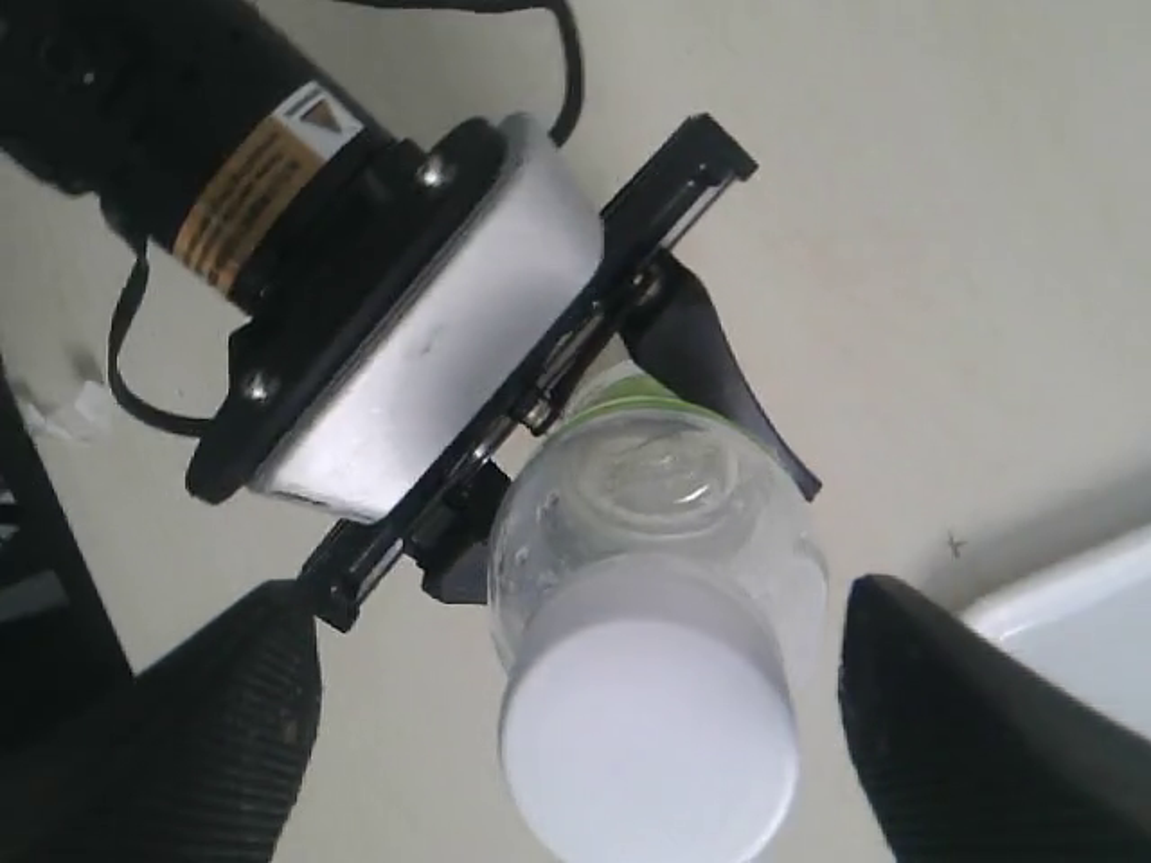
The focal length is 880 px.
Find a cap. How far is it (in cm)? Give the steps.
Pixel: (650, 747)
Endpoints: (504, 709), (790, 709)
Apparent size = 790 − 504 = 286 px
Actual size ≈ 3.8 cm
Distance from the camera = focal length × actual size / apparent size = 880 × 3.8 / 286 = 11.7 cm
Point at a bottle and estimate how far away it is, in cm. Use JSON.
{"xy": [657, 576], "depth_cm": 12.5}
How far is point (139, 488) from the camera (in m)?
0.377
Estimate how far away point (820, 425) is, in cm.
33.9
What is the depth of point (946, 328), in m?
0.335
